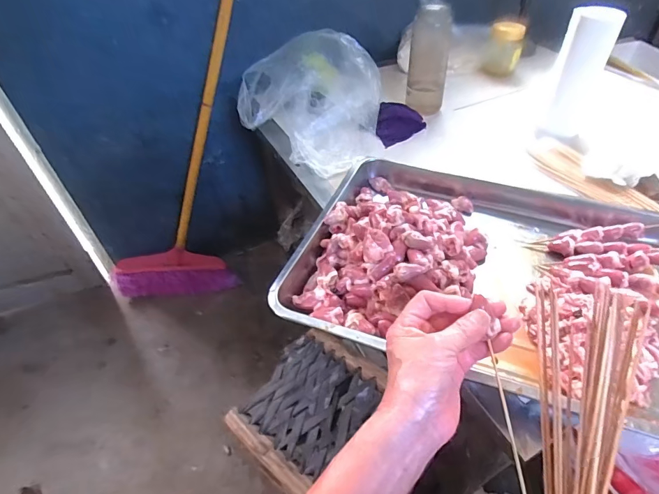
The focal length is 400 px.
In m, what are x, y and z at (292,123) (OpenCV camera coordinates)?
(-0.066, -0.226, 0.738)

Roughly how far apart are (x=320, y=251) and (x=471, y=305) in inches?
8.93

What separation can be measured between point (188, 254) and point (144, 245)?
0.362ft

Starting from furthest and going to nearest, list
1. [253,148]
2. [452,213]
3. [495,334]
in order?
[253,148] > [452,213] > [495,334]

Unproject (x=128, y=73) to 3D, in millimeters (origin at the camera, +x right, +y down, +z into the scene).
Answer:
(-400, -348, 834)

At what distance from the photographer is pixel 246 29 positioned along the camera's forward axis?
33.28 inches

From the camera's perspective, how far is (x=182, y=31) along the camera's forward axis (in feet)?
2.643

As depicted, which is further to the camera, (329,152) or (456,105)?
(456,105)

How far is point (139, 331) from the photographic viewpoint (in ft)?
3.423

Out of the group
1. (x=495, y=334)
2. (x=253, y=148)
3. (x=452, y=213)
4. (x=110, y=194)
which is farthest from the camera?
(x=253, y=148)

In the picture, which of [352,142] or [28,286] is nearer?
[352,142]

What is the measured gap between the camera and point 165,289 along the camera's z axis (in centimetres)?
109.3

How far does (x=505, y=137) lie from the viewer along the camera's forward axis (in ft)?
2.294

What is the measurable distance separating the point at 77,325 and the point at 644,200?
1253 millimetres

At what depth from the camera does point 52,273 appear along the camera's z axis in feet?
3.617

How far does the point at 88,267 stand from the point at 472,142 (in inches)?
39.99

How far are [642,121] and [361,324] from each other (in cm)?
74.4

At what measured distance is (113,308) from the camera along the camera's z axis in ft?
3.603

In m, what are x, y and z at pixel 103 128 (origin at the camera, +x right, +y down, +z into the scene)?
(-0.473, -0.252, 0.882)

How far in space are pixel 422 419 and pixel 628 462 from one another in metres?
0.521

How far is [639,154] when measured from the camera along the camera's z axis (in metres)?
0.708

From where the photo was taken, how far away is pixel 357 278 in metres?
0.448

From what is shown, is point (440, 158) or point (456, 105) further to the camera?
point (456, 105)
